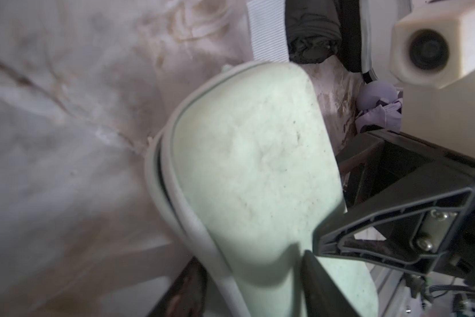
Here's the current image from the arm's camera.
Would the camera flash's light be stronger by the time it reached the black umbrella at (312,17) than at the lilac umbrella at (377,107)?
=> yes
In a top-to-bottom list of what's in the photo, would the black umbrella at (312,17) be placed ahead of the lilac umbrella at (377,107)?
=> yes
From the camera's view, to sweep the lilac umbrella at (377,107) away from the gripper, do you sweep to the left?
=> no
